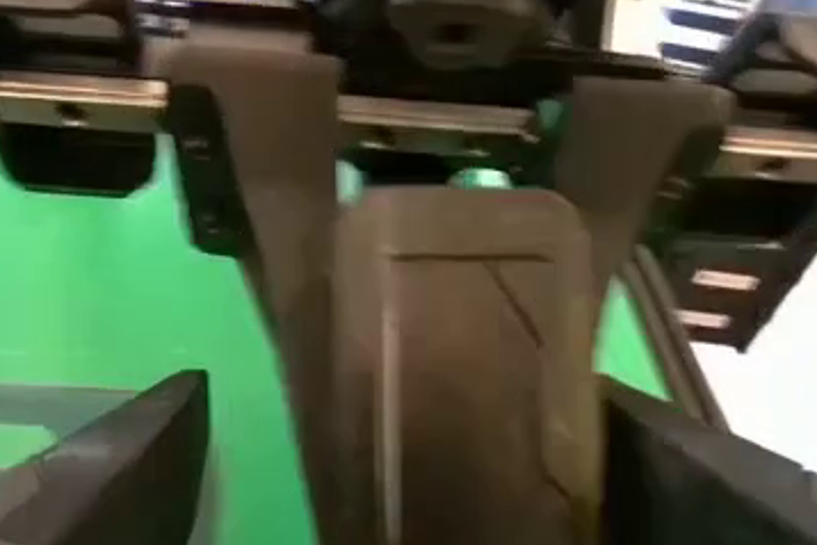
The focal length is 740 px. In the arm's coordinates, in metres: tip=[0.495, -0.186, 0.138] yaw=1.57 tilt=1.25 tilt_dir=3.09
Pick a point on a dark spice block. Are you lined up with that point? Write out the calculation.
Dark spice block: at (466, 429)
Spot straight below the gripper: (392, 409)
Offset right in the picture ≈ 0.004 m
Offset up in the picture ≈ -0.017 m
Picture right, in the arm's axes = (cos(yaw), sin(yaw)) = (cos(1.57), sin(1.57)) = (0.001, 1.000)
Picture up, in the arm's axes = (-sin(yaw), cos(yaw)) = (-1.000, 0.001)
Move = offset right * picture right + offset up * picture up = 0.004 * (0.001, 1.000) + (-0.017) * (-1.000, 0.001) = (0.017, 0.004) m
Goal = tip + move = (0.495, -0.186) + (0.017, 0.004) = (0.512, -0.182) m
Length of the move = sqrt(0.017^2 + 0.004^2) = 0.017 m
Lined up (within 0.02 m)? 0.017 < 0.02, so yes
